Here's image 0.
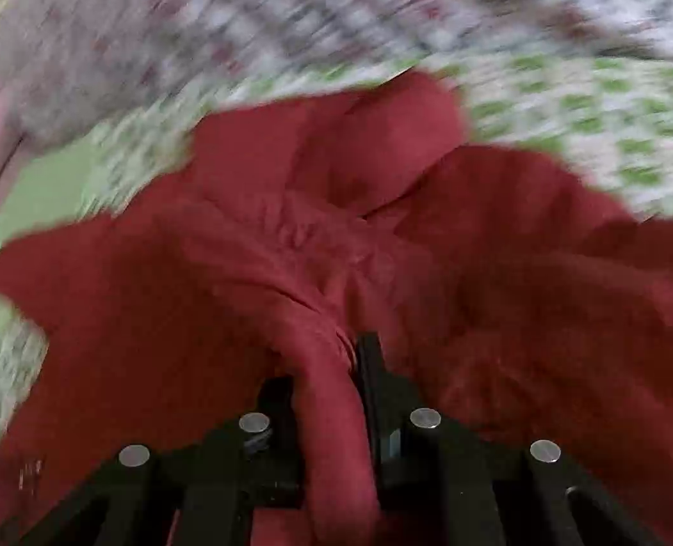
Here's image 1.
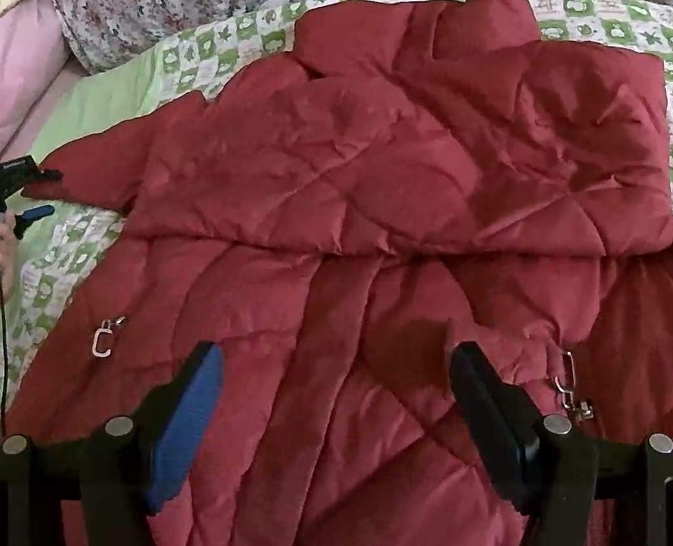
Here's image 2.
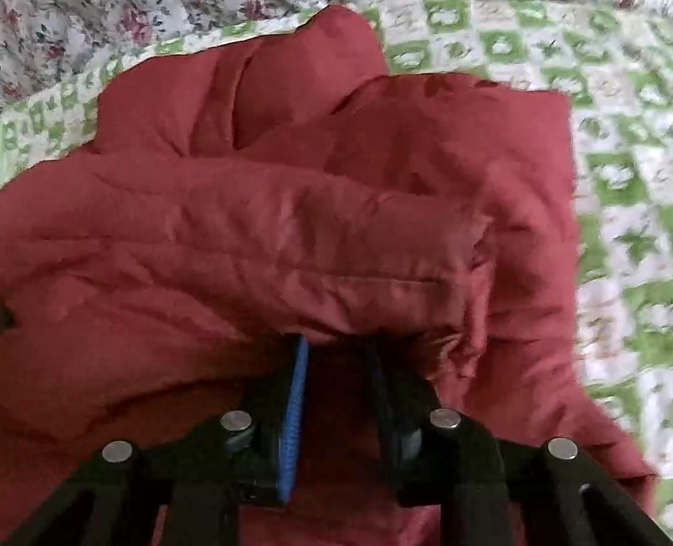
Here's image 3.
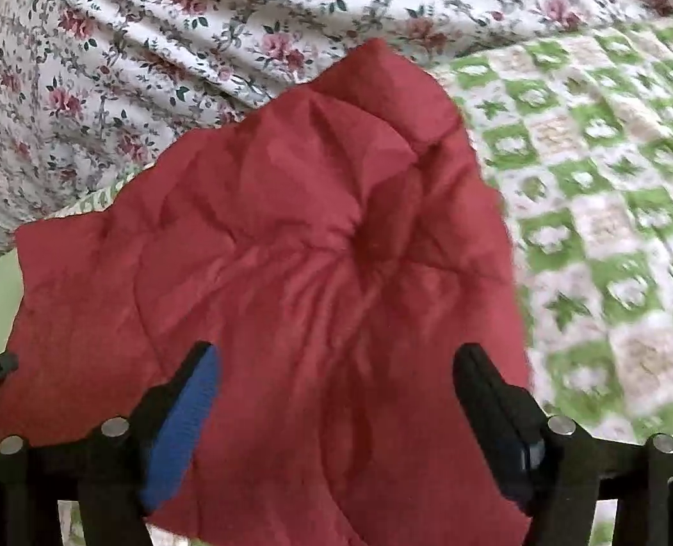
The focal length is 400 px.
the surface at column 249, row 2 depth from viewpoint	31.1 cm
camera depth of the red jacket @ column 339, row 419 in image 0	7.9 cm
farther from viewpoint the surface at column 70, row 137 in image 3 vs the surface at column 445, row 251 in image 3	the surface at column 70, row 137 in image 3
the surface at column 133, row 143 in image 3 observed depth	43.6 cm
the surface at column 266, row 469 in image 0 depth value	7.1 cm
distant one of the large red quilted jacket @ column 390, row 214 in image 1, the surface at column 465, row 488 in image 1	the large red quilted jacket @ column 390, row 214 in image 1
